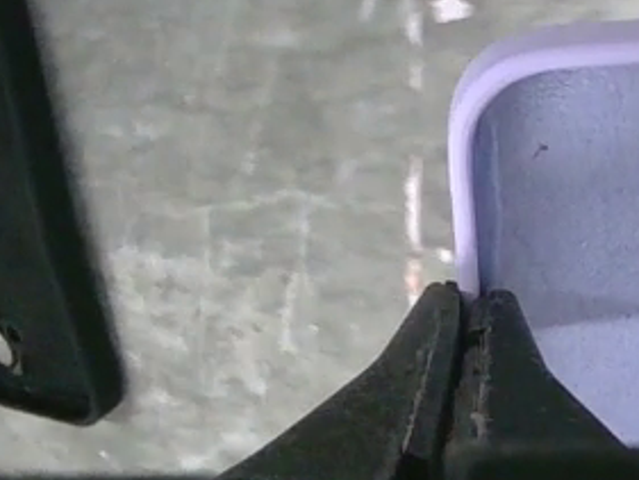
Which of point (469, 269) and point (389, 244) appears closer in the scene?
point (469, 269)

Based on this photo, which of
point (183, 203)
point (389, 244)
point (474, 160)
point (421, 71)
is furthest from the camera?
point (183, 203)

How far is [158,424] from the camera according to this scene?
13.16 inches

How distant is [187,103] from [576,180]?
146 mm

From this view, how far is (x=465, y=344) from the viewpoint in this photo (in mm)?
117

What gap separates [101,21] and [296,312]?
3.66 inches

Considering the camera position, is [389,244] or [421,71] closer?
[421,71]

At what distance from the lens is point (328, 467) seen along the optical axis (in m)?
0.08

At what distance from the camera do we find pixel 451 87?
0.22m

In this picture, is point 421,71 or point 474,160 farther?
point 421,71

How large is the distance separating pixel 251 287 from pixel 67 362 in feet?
0.29

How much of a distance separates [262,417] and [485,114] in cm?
18.3

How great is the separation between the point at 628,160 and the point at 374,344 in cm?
13.3

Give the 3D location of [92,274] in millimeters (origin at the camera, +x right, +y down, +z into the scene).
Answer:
(-67, 10, 322)

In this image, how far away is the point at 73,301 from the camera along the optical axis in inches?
12.59

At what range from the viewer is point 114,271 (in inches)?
12.37

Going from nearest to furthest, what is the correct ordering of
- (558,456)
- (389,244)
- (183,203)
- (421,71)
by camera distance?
(558,456)
(421,71)
(389,244)
(183,203)

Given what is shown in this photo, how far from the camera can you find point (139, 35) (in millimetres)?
268

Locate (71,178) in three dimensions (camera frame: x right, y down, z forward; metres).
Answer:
(-0.071, -0.019, 0.308)

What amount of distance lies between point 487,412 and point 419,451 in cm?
1.1

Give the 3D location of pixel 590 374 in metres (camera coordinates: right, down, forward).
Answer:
(0.044, 0.022, 0.157)

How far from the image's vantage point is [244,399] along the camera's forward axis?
0.30 m

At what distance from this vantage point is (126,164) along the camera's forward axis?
0.29m
